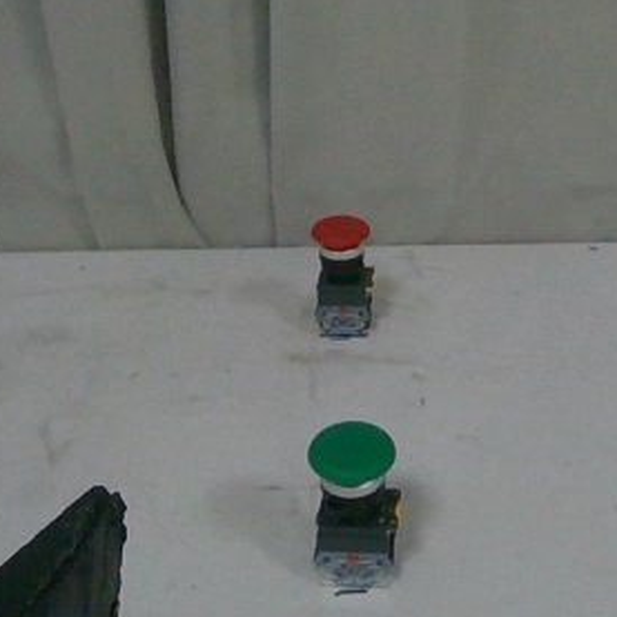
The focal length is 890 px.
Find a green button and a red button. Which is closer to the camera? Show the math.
Green button: pixel (353, 502), depth ≈ 38.3 cm
Red button: pixel (339, 277), depth ≈ 57.2 cm
Compare the depths: 38.3 < 57.2
Closer to the camera: green button
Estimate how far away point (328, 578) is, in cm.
40.9
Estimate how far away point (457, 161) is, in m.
0.650
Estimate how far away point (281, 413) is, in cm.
52.8
